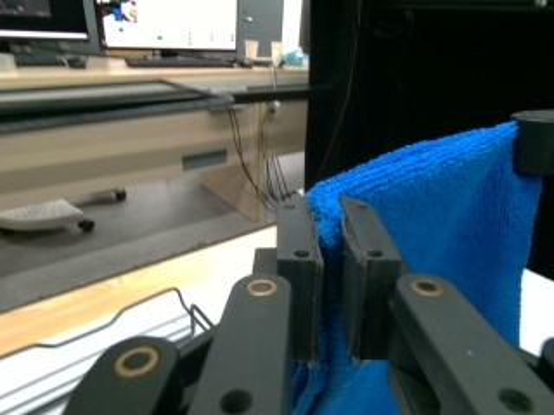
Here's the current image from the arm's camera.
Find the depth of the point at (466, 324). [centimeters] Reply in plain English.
Seen from the camera, the point at (466, 324) lies at a depth of 5.9 centimeters.
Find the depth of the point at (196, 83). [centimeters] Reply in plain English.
Seen from the camera, the point at (196, 83) lies at a depth of 147.2 centimeters.
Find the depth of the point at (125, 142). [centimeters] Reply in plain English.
Seen from the camera, the point at (125, 142) lies at a depth of 140.5 centimeters.
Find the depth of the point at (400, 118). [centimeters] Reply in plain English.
Seen from the camera, the point at (400, 118) lies at a depth of 155.0 centimeters.
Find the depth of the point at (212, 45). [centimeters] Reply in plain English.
Seen from the camera, the point at (212, 45) lies at a depth of 178.2 centimeters.
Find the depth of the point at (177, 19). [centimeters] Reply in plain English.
Seen from the camera, the point at (177, 19) lies at a depth of 165.6 centimeters.
